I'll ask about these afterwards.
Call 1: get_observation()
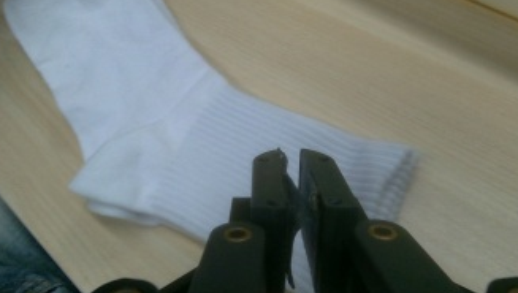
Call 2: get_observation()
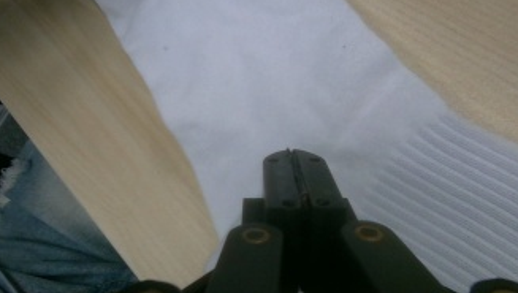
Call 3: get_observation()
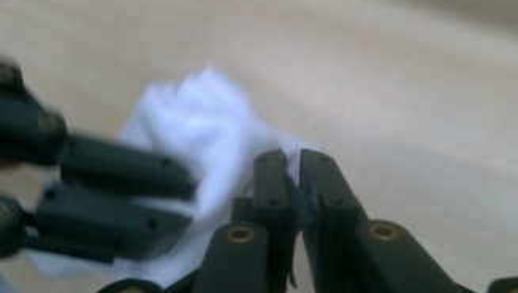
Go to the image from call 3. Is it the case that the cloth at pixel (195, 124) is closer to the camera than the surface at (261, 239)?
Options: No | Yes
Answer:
No
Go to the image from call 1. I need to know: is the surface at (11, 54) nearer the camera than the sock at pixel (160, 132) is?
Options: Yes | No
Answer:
No
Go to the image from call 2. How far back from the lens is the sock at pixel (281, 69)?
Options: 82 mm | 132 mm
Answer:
132 mm
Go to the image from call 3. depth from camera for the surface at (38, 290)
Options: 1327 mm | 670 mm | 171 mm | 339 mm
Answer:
171 mm
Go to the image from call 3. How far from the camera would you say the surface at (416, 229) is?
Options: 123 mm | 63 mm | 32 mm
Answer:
123 mm
